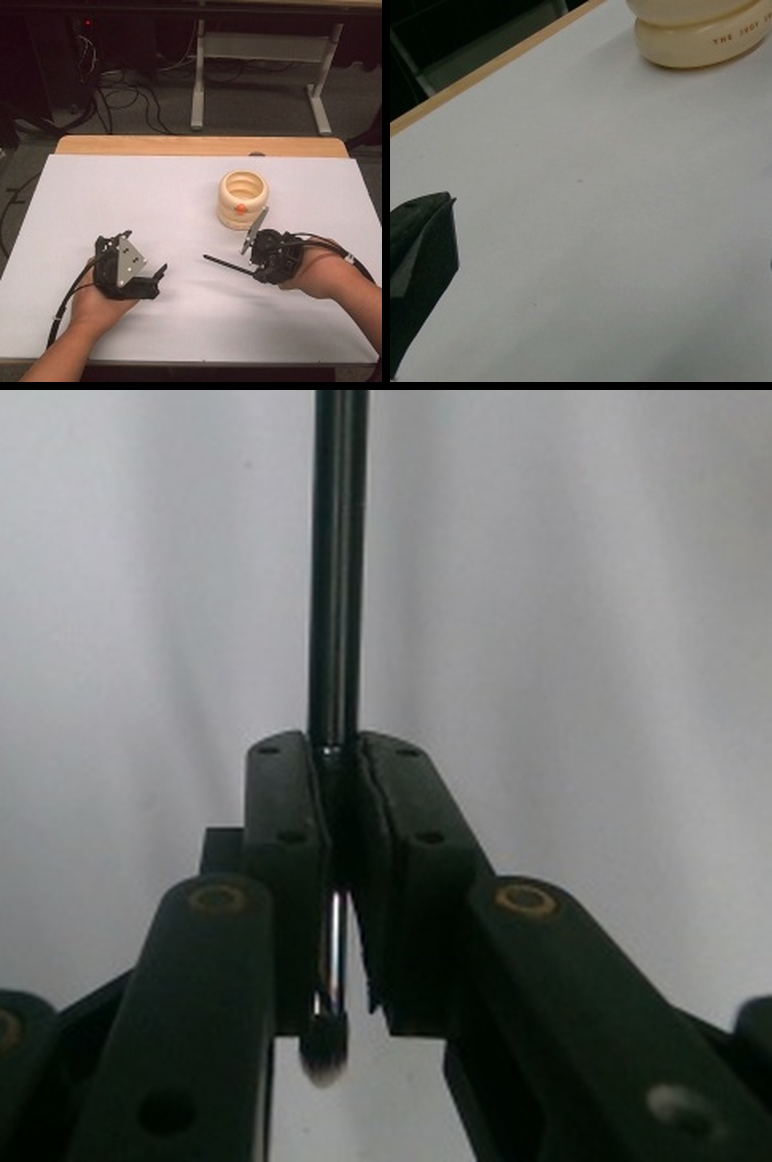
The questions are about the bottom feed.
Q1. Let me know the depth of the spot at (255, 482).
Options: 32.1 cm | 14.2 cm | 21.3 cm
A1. 14.2 cm

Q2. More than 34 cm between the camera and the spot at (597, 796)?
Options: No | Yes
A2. No

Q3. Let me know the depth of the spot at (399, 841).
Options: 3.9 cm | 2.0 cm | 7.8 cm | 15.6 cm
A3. 7.8 cm

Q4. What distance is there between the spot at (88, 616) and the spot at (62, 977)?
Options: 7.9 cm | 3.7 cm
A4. 7.9 cm

